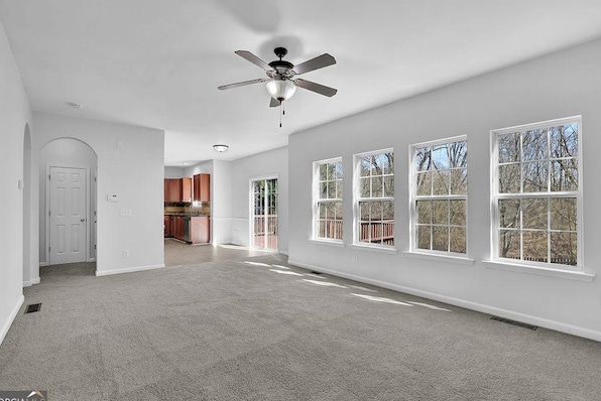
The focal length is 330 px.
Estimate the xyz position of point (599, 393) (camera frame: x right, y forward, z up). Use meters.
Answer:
(1.97, 2.15, -1.27)

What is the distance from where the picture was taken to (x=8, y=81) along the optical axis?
3.16 meters

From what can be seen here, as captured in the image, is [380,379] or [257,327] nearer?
[380,379]

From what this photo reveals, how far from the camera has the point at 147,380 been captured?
92.0 inches

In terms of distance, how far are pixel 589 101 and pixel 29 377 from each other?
5.12m

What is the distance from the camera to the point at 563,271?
3.13m

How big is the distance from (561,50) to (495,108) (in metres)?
0.74

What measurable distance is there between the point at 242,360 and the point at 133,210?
14.5 ft

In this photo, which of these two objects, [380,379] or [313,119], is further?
[313,119]

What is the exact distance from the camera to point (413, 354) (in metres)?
2.72

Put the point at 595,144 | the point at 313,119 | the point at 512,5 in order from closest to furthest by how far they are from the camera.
the point at 512,5 → the point at 595,144 → the point at 313,119

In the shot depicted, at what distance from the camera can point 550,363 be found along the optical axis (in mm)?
2548

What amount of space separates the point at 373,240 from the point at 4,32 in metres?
4.91

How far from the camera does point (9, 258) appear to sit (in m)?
3.36

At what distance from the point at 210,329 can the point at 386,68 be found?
10.8ft

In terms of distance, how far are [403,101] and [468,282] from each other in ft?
8.34

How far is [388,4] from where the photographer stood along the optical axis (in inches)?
97.1

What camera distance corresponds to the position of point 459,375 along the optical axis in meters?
2.38

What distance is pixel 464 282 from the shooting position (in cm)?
392

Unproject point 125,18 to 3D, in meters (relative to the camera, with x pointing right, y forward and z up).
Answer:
(-1.41, 2.66, 1.47)

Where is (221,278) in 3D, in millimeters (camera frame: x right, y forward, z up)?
(-1320, 5540, -1305)

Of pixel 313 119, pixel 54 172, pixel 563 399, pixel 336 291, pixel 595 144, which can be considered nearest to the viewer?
pixel 563 399

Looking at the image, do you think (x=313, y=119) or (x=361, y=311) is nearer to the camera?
(x=361, y=311)
